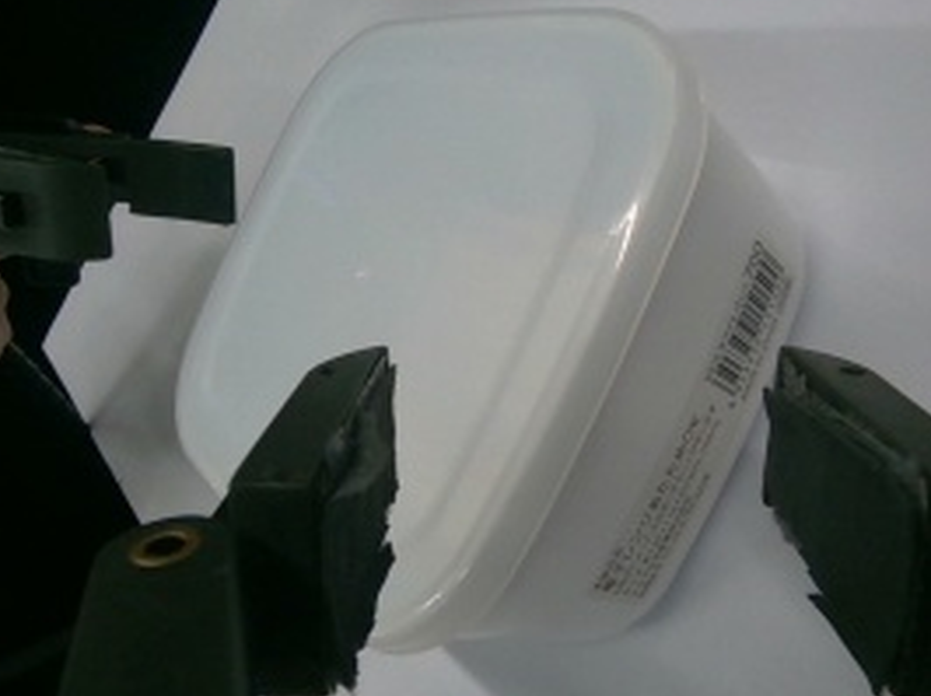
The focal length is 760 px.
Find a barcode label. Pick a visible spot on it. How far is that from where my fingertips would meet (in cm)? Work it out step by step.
Where the fingertips would meet: pixel (577, 407), depth ≈ 11.2 cm
Barcode label: pixel (761, 292), depth ≈ 14.4 cm
Ahead = object depth - fingertip depth = 14.4 - 11.2 = 3.2 cm
Right of the fingertips ≈ 3.7 cm
Down from the fingertips ≈ -2.0 cm
Distance = √(ahead² + right² + down²) = √(3.2² + 3.7² + (-2.0)²) = 5.3 cm
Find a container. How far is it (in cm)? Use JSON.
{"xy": [516, 222], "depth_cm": 12.3}
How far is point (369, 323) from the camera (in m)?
0.143
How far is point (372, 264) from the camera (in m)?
0.148
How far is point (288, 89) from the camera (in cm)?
36.2
